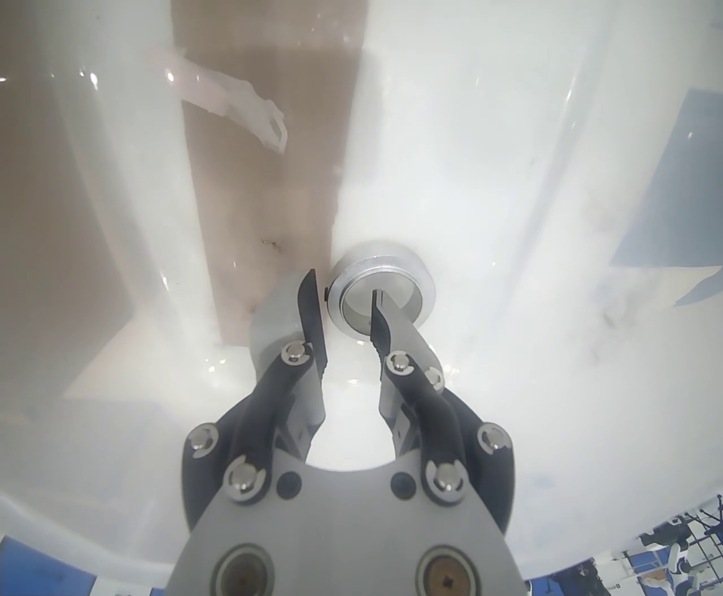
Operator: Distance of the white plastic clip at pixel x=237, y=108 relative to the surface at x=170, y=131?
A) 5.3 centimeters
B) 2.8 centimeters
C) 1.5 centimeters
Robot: B
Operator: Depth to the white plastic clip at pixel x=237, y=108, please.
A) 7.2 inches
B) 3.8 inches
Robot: B
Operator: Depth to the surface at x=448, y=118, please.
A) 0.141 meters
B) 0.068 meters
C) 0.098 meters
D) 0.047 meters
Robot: C
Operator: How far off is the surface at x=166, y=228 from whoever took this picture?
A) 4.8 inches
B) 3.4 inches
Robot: A
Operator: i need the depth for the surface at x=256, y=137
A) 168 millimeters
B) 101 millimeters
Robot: B
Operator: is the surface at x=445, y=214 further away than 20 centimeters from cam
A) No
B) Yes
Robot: A
